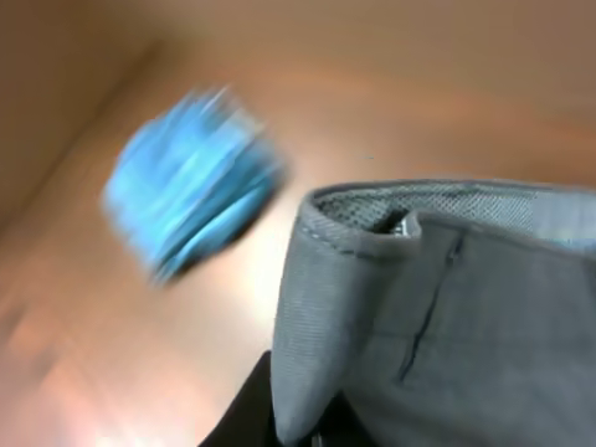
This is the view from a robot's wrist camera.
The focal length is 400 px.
Given the spot at pixel <519, 170> and the spot at pixel <85, 162>, return the one farther from the camera.
the spot at pixel <85, 162>
What's the depth to the spot at pixel <68, 311>?
61.7 centimeters
Do you think the spot at pixel <152, 277> or the spot at pixel <510, 154> is closer to the camera?
the spot at pixel <510, 154>
What is the distance between the camera and the spot at pixel <355, 154>?
56.3 centimeters
